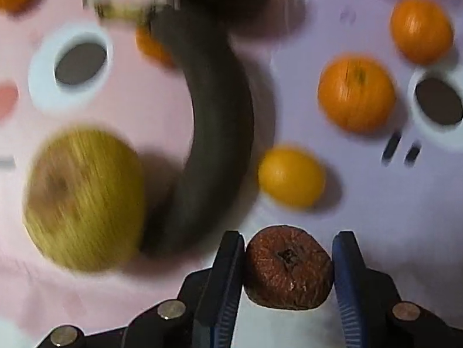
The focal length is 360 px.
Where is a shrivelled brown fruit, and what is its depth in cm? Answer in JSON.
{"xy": [289, 269], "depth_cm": 11.1}
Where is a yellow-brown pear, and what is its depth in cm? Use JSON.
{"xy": [84, 198], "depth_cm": 13.2}
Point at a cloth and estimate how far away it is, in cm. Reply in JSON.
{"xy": [461, 224], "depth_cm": 20.4}
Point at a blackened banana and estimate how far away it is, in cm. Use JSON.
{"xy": [210, 130], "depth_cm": 17.7}
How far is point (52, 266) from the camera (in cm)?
17.5
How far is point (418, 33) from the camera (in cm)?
20.4
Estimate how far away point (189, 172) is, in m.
0.18
